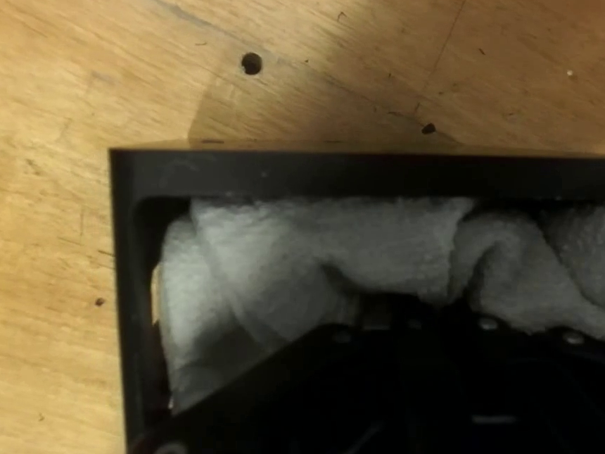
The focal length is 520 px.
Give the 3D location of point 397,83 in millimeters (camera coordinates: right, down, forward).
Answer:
(46, -69, 245)

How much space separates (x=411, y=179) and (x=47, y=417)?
22.8 cm

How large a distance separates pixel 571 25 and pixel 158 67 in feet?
0.649

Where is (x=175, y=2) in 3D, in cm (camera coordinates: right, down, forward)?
(-5.6, -9.9, 23.1)

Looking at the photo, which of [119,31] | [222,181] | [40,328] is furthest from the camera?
[40,328]

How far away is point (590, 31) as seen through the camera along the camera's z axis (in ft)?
0.814

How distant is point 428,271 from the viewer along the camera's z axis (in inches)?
5.18

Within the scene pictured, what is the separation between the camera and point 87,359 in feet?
0.841

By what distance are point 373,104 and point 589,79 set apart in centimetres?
11.0

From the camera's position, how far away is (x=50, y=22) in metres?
0.229

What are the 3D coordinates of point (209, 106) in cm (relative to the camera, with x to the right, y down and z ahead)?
(-4.2, -5.5, 24.0)

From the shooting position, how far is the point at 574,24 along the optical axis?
0.247 meters

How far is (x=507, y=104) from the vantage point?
25.1cm

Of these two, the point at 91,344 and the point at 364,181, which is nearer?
the point at 364,181

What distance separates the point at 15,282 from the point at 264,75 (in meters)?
0.151

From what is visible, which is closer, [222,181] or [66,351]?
[222,181]

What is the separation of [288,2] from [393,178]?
0.473 ft

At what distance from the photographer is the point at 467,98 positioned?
249 mm

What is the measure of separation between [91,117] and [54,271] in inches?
2.90

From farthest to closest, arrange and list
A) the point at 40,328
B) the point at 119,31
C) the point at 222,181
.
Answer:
the point at 40,328 > the point at 119,31 > the point at 222,181

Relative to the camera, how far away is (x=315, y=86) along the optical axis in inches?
9.54

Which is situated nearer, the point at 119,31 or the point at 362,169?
the point at 362,169

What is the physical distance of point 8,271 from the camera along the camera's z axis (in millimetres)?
246
